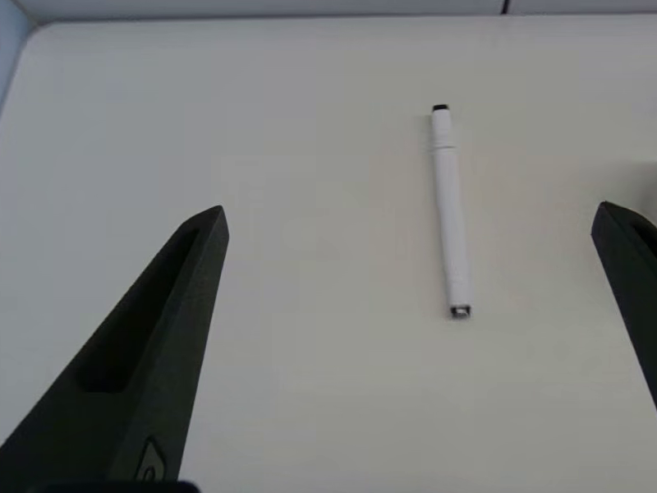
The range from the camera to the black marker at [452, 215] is 0.349 m.
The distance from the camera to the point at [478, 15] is 0.413 m.
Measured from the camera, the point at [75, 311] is 0.378 m away.
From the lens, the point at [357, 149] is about 0.386 m away.
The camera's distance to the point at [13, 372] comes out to 0.369 m.
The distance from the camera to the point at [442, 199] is 0.356 m.
